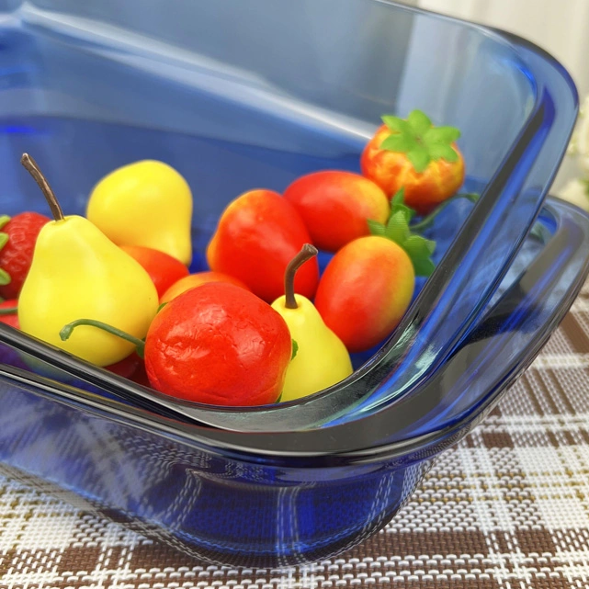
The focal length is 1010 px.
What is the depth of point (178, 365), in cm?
22.1
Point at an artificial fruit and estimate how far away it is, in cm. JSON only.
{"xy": [310, 340], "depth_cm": 24.3}
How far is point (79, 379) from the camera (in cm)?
19.6
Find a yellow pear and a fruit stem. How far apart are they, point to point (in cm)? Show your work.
Yellow pear: at (84, 287), depth ≈ 24.0 cm
Fruit stem: at (104, 327), depth ≈ 23.0 cm
Gap in the image plane ≈ 1.2 cm
Depth gap = 24.0 − 23.0 = 1.0 cm
Total distance = √(gap in the image plane² + depth gap²) = √(1.2² + 1.0²) = 1.6 cm
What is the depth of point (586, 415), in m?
0.305
